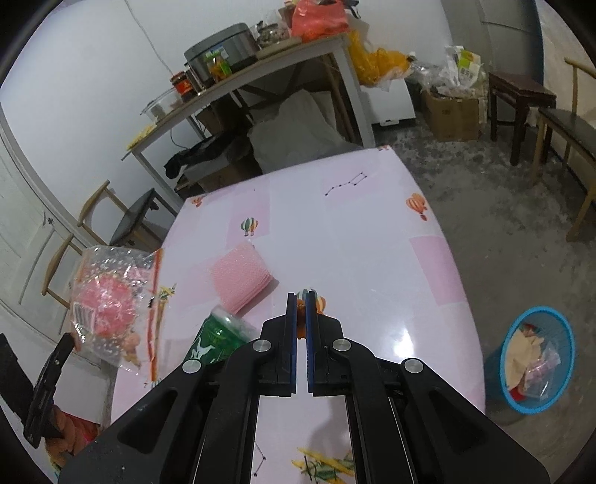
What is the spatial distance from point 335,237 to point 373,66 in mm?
1438

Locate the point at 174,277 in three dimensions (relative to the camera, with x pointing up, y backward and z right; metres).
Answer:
(-0.059, -0.368, -0.232)

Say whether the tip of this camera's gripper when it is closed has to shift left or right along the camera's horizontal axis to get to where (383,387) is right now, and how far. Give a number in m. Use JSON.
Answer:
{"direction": "right", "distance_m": 0.022}

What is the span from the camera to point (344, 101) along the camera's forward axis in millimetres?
1245

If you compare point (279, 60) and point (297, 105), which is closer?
point (279, 60)

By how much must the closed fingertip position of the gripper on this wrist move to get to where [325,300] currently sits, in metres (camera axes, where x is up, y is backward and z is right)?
(-0.025, -0.120, 0.024)

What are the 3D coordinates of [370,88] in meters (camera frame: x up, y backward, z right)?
(0.968, -1.138, 0.418)

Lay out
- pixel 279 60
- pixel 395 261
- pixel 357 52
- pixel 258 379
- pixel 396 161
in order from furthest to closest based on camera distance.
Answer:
1. pixel 357 52
2. pixel 279 60
3. pixel 396 161
4. pixel 395 261
5. pixel 258 379

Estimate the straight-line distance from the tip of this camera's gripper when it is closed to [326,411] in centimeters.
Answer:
13.1

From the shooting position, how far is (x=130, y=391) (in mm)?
240

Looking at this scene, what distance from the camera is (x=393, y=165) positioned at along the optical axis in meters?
0.336

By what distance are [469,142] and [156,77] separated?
101.39 inches

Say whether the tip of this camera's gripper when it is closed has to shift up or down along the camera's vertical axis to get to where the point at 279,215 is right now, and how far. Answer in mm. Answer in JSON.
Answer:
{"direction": "up", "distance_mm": 83}

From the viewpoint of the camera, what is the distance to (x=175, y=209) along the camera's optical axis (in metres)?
1.207

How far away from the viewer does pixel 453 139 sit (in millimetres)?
1000

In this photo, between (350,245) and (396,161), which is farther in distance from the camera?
(396,161)

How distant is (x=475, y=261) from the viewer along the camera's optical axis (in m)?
0.639

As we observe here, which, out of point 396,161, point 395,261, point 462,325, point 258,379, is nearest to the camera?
point 258,379

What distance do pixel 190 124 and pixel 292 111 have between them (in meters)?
0.796

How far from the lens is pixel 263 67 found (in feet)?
1.713

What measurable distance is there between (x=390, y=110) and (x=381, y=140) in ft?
0.751

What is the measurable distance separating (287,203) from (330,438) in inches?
13.00

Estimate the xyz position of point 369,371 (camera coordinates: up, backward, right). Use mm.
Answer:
(-40, -63, 21)

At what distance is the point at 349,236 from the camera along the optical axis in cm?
28.7

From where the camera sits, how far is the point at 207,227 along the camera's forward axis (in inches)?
16.60

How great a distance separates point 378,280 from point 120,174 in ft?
5.893

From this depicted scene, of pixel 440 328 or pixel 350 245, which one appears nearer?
pixel 440 328
